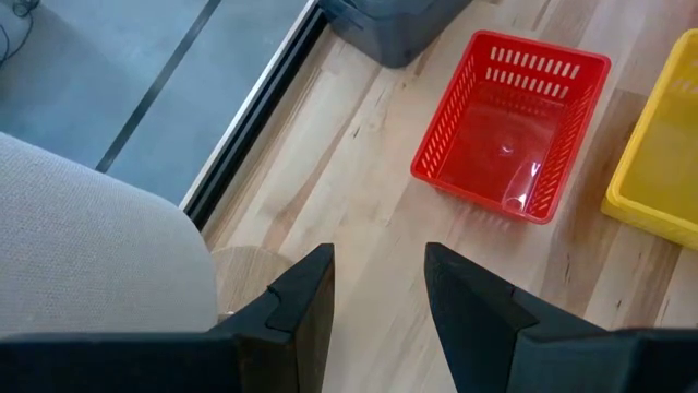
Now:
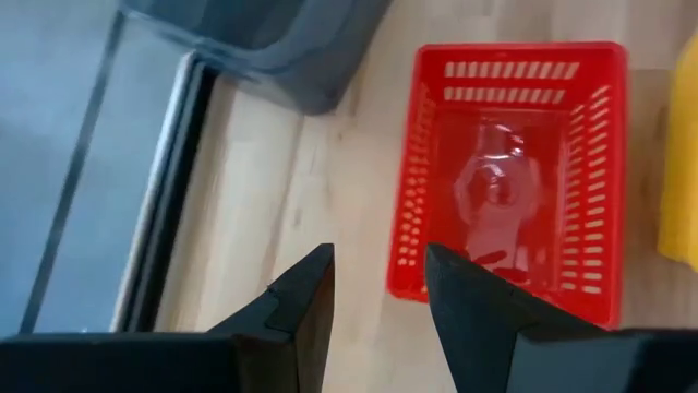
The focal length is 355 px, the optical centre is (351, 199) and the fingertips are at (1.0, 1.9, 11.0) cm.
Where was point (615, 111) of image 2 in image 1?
[591, 101]
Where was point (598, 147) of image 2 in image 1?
[573, 129]
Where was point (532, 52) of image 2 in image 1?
[551, 51]
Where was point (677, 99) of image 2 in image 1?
[643, 114]
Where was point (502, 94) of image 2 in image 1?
[525, 81]
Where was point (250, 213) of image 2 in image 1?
[323, 120]
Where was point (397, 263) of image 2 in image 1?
[420, 161]
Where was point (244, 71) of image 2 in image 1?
[354, 17]
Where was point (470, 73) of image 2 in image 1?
[506, 59]
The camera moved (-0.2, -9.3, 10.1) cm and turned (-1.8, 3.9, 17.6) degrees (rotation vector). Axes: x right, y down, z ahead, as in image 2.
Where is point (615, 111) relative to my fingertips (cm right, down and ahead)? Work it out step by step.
Same point in image 1: (591, 101)
Lens distortion: small
Without the rotation = (591, 101) rotated by (1.8, -3.9, -17.6) degrees = (520, 30)
Parallax in x = 520 − 615 = -95 px
Pixels from centre = 520 − 351 = 169 px
Depth = (focal length × move right − pixels from centre × move ahead) / parallax = (355 × (-0.2) − 169 × 10.1) / (-95) = (-71 − 1706.9) / (-95) = -1777.9 / (-95) = 18.7 cm
Right of the camera ≈ 14.1 cm
Down from the camera ≈ -4.7 cm
From the fingertips = (right, down, depth) − fingertips = (14.1, -4.7, 18.7) − (1.0, 1.9, 11.0) = (13.1, -6.6, 7.7) cm
If I closed now, would that point be between the fingertips? no
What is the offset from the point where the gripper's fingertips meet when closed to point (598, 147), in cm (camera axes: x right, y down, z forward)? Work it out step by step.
Same point in image 1: (573, 129)
Lens distortion: small
Without the rotation = (573, 129) rotated by (1.8, -3.9, -17.6) degrees = (511, 62)
Parallax in x = 511 − 598 = -87 px
Pixels from centre = 511 − 351 = 160 px
Depth = (focal length × move right − pixels from centre × move ahead) / parallax = (355 × (-0.2) − 160 × 10.1) / (-87) = (-71 − 1616) / (-87) = -1687 / (-87) = 19.4 cm
Right of the camera ≈ 13.7 cm
Down from the camera ≈ -2.9 cm
From the fingertips = (right, down, depth) − fingertips = (13.7, -2.9, 19.4) − (1.0, 1.9, 11.0) = (12.7, -4.8, 8.4) cm
If I closed now, would that point be between the fingertips? no
